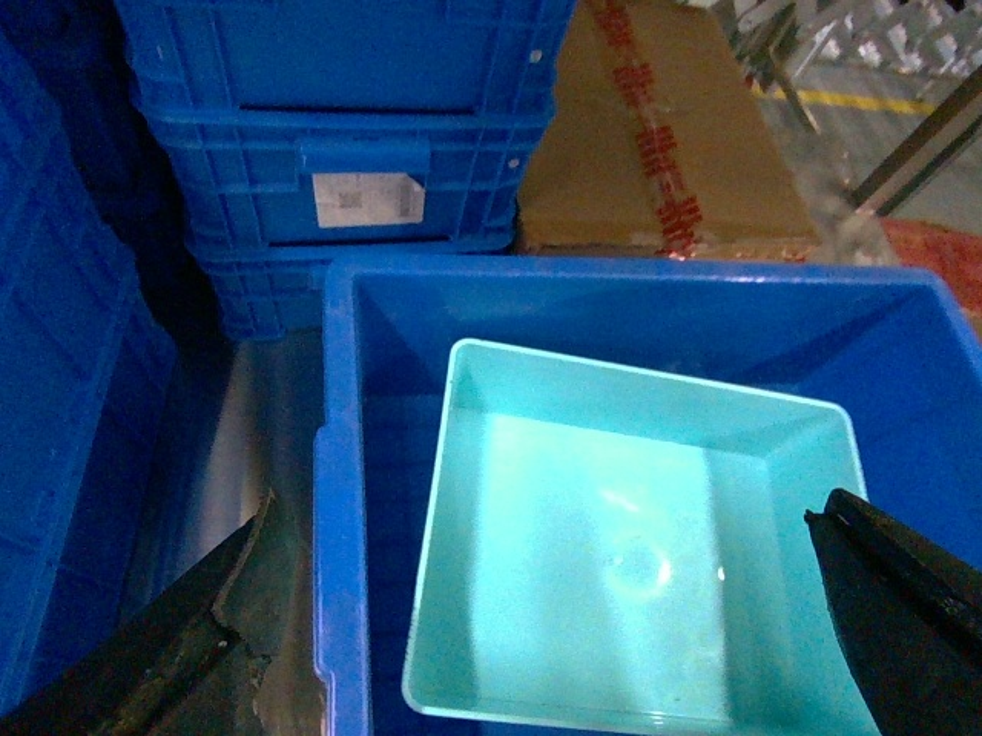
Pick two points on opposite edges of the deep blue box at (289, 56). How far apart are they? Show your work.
Actual size ≈ 29.7 cm
Edges: (131, 56), (556, 56)
Size in the image = 556 - 131 = 425 px
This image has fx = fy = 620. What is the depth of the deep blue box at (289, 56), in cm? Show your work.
Depth = focal length × actual size / size in the image = 620 × 29.7 / 425 = 43.3 cm
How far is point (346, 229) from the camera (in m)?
0.590
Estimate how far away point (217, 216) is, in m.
0.533
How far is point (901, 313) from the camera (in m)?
0.520
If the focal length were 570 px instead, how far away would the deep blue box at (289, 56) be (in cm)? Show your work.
Depth = focal length × actual size / size in the image = 570 × 29.7 / 425 = 39.8 cm
